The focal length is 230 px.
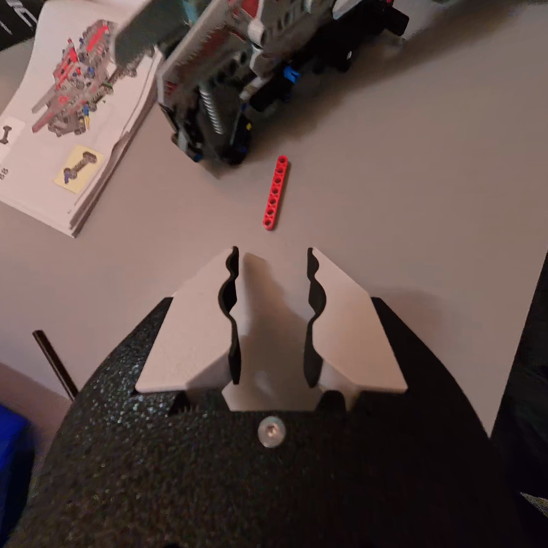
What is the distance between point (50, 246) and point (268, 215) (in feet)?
0.57

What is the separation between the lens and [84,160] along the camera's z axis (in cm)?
18.8

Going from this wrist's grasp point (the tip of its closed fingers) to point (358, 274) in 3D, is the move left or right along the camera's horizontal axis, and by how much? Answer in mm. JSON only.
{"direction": "right", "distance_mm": 57}

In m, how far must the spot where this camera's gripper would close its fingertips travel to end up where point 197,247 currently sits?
0.06

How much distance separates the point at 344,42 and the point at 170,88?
13.4 centimetres

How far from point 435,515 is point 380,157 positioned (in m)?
0.18

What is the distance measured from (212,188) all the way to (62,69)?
0.588 feet

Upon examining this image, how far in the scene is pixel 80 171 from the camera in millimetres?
186

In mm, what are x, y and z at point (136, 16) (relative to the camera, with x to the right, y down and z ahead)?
(-63, -119, 106)

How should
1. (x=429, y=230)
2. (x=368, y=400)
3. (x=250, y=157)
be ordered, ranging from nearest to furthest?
(x=368, y=400)
(x=429, y=230)
(x=250, y=157)

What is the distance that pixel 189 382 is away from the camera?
63 millimetres

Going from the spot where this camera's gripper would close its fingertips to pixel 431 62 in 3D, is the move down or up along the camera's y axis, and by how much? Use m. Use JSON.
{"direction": "up", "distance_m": 0.144}

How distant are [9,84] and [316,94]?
28.3 cm

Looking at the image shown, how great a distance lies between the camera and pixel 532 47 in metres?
0.17

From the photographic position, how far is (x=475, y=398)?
0.14m

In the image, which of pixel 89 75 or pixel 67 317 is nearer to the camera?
pixel 67 317

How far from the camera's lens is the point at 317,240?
0.16 metres

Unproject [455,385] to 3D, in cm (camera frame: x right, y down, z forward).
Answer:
(5.0, 3.1, 6.3)

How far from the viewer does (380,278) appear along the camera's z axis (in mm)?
153

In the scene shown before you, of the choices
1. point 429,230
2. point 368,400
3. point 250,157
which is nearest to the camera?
point 368,400

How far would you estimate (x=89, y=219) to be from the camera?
7.21 inches

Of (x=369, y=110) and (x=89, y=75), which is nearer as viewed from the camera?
(x=369, y=110)

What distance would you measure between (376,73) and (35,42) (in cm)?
29.5

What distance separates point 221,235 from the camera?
170 mm

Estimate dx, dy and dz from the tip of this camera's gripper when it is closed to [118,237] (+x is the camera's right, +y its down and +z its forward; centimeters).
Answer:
(-12.0, -1.4, 2.5)

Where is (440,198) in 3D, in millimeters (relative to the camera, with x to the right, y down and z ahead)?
(114, -51, 157)

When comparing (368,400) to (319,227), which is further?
(319,227)
